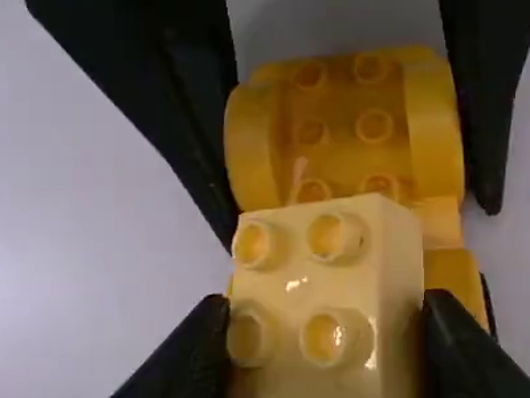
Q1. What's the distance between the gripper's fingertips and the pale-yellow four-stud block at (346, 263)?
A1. About 1.3 centimeters straight-line.

